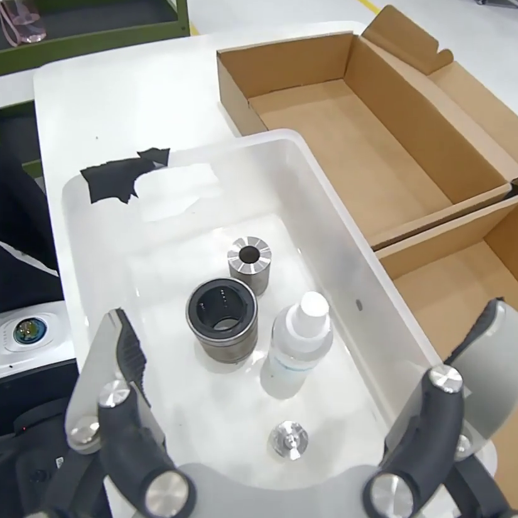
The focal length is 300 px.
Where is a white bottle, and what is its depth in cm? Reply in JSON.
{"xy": [301, 339], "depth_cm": 16.3}
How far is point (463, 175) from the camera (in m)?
0.35
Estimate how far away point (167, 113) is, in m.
0.40
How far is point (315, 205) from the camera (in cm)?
26.5
